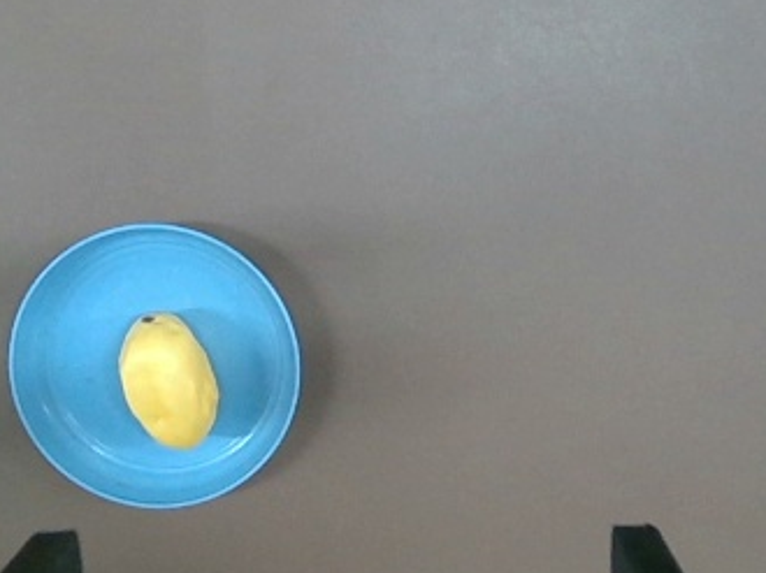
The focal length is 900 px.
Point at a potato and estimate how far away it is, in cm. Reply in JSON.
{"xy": [172, 381], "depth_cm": 57.0}
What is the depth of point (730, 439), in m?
0.633
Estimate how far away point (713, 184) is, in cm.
61.3
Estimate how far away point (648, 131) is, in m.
0.609
